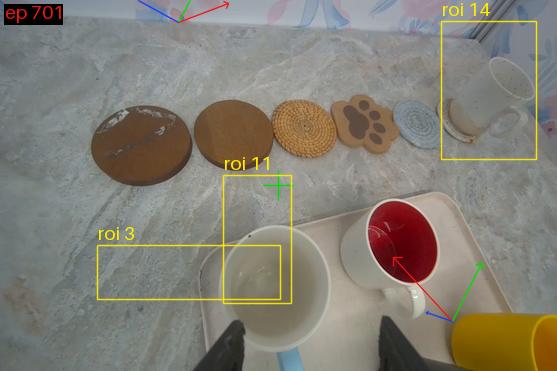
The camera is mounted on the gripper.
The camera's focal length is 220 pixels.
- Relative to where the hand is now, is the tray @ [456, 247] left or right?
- right
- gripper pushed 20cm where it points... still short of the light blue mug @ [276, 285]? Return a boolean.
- false
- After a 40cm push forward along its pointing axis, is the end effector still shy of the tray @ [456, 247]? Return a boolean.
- false
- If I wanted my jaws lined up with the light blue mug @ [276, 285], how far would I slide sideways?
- left 3.5cm
